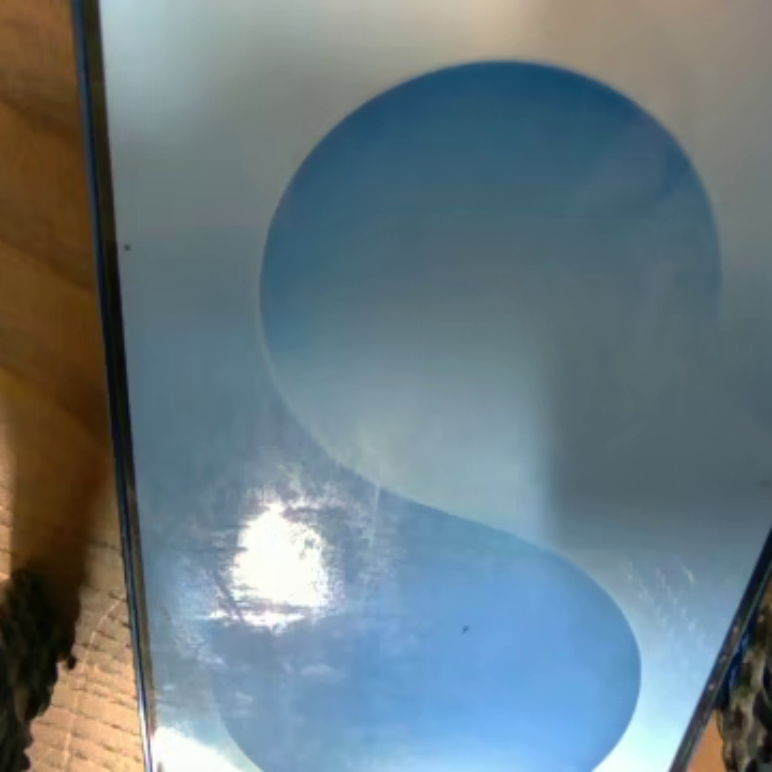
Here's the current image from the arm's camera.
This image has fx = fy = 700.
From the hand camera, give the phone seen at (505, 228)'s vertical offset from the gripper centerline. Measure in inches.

Up 2.2 inches

